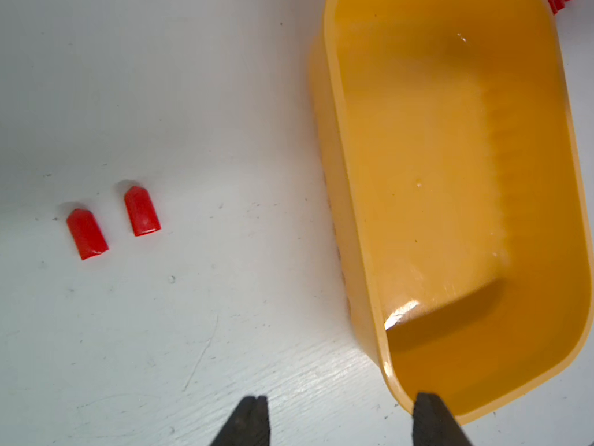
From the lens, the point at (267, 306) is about 0.25 m away.
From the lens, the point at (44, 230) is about 0.21 m away.
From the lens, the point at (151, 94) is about 0.22 m away.
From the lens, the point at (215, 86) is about 0.23 m away.
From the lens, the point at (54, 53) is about 0.21 m away.
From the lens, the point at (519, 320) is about 0.27 m away.
